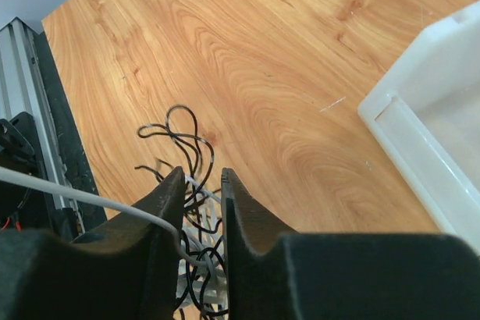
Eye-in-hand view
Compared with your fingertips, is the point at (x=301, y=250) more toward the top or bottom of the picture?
Bottom
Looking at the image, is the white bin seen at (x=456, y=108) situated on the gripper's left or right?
Right
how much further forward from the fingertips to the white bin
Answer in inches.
3.0 inches
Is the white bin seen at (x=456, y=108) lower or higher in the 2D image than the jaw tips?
Higher
